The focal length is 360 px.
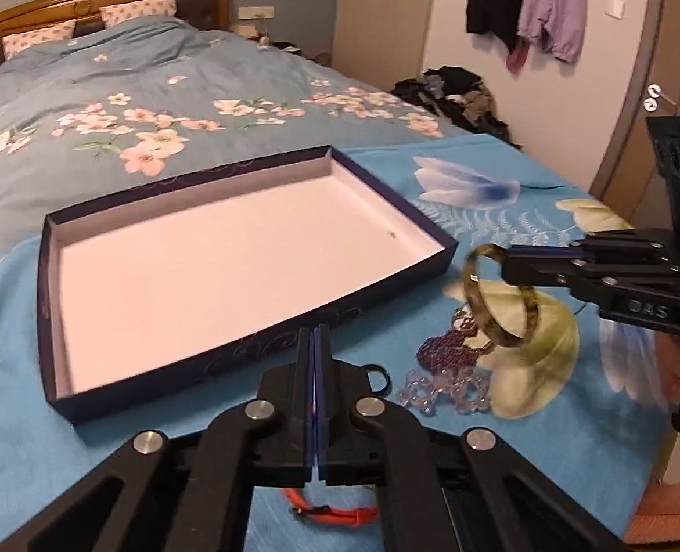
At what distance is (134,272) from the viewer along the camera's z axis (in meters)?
0.241

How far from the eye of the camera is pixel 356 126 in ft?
2.381

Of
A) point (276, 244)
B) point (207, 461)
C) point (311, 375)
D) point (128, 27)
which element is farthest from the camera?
point (128, 27)

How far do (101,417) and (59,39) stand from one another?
2055 mm

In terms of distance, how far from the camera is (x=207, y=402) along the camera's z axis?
0.185 metres

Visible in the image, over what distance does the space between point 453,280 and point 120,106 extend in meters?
0.798

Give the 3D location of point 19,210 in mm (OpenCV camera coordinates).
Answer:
(-436, -79, 336)

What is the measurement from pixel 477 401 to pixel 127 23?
2071mm

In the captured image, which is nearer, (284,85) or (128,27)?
(284,85)

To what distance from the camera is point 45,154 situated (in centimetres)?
41.1

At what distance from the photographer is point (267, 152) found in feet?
1.772

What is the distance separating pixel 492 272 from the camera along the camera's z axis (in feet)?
0.987

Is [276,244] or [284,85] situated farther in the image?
[284,85]

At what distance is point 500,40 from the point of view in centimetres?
134.7

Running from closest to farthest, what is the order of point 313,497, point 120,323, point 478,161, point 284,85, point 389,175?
point 313,497
point 120,323
point 389,175
point 478,161
point 284,85

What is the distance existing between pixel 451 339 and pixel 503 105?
5.641 ft

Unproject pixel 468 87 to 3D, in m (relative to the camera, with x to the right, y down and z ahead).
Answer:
(0.655, -0.908, 1.511)

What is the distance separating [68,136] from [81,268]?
0.420 meters

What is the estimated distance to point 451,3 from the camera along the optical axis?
144.3cm

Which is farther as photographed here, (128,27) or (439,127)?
(128,27)

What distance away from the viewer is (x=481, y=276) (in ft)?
0.972

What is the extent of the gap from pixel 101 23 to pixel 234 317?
207.8cm

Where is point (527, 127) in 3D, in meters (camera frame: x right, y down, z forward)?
(0.929, -0.690, 1.459)
